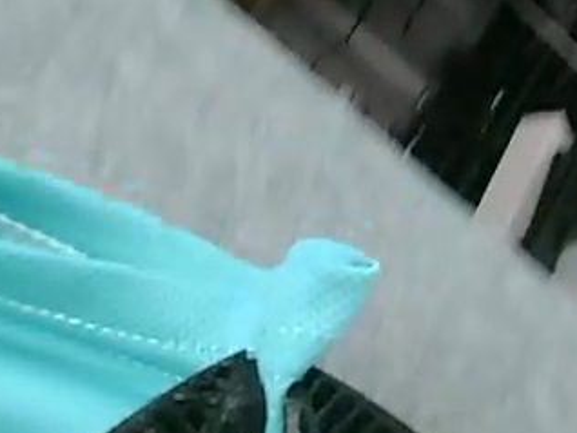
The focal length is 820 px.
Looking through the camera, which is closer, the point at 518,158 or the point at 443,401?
the point at 443,401

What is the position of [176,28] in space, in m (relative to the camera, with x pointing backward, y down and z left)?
(-0.364, -0.082, 0.048)

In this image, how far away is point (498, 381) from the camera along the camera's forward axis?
37.3 centimetres

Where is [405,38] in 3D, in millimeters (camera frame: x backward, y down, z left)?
(-1318, -283, -187)

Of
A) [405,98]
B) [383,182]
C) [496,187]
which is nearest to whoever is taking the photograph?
[383,182]

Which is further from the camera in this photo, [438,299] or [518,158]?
[518,158]

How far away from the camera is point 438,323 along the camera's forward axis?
0.37m

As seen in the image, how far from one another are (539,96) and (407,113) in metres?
0.20

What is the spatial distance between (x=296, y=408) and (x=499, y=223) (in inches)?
37.80

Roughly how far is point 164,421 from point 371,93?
1.18 meters

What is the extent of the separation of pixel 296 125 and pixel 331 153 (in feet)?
0.07

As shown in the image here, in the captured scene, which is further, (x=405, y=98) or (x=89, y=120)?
(x=405, y=98)

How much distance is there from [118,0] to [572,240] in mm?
830

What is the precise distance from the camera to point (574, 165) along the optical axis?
42.65 inches

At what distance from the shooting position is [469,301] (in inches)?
14.95

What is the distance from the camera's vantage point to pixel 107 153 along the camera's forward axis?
1.092 ft

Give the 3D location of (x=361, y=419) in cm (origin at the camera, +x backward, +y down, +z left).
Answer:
(-11.0, 2.8, -1.0)

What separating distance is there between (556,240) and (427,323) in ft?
2.35

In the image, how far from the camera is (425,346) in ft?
1.19

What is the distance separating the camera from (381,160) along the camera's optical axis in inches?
15.19

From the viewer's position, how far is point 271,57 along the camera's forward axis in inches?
14.91

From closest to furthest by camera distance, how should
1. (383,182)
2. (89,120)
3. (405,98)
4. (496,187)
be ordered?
1. (89,120)
2. (383,182)
3. (496,187)
4. (405,98)

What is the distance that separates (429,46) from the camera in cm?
132.9
